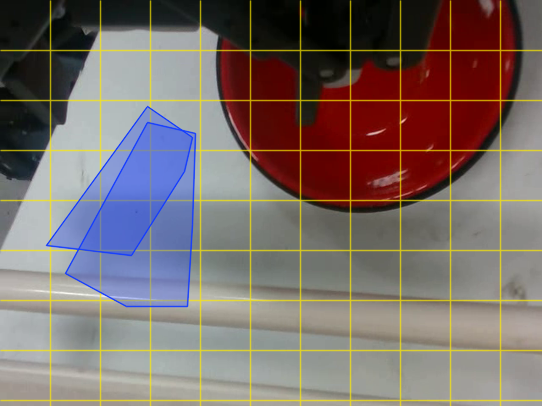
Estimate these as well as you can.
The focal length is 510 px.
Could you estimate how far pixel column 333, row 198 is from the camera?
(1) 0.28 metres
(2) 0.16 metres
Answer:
(1) 0.28 metres
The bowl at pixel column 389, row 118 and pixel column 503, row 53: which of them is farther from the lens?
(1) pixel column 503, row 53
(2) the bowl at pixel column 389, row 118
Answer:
(2) the bowl at pixel column 389, row 118
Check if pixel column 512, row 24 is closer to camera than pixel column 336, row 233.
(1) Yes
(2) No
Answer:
(1) Yes
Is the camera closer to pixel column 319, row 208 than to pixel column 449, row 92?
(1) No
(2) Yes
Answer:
(1) No
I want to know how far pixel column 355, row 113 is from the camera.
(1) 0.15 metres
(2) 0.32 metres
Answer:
(2) 0.32 metres
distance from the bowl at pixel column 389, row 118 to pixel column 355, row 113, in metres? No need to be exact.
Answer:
0.02 metres
